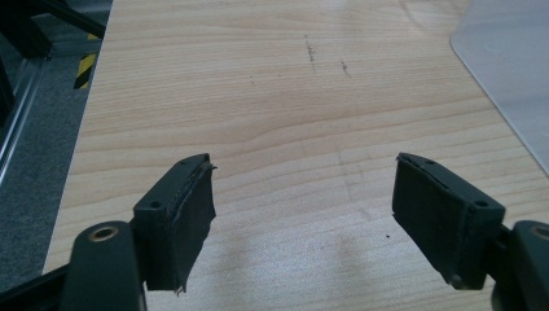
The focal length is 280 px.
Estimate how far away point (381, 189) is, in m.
0.138
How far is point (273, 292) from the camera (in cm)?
11.4
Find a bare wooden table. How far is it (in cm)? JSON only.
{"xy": [259, 97], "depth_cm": 17.1}
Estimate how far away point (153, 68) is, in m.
0.185
